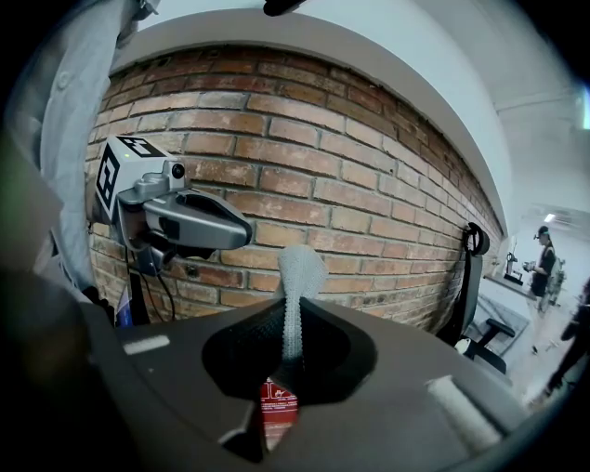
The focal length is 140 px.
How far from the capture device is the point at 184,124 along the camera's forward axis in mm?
222

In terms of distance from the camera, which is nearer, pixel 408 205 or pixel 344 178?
pixel 344 178

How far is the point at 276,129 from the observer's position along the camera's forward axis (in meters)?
0.27

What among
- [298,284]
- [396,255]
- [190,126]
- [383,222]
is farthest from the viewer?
[396,255]

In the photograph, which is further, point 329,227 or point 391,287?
point 391,287

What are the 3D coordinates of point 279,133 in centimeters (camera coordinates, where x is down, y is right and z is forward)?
(-22.9, -3.5, 26.9)

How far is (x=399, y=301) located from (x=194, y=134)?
2.752 ft

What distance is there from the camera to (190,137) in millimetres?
233

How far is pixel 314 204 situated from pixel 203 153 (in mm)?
277

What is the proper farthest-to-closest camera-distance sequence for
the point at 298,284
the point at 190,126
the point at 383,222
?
the point at 383,222, the point at 190,126, the point at 298,284

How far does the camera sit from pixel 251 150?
0.27 meters

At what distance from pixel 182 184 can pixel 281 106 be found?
28.8 centimetres

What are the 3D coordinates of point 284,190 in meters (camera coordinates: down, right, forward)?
(-0.101, -0.023, 0.298)

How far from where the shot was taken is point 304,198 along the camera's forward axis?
1.026ft

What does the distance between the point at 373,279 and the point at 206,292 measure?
47.9cm

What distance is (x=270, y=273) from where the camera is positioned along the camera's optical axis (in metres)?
0.33

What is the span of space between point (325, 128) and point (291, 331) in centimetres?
38.8

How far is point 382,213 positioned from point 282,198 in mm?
280

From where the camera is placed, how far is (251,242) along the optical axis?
0.31 metres

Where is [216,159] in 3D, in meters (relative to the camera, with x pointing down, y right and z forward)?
(-0.166, -0.172, 0.258)

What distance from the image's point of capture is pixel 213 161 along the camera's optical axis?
10.13 inches

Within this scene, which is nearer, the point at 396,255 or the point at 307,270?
the point at 307,270

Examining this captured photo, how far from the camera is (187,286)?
300 mm
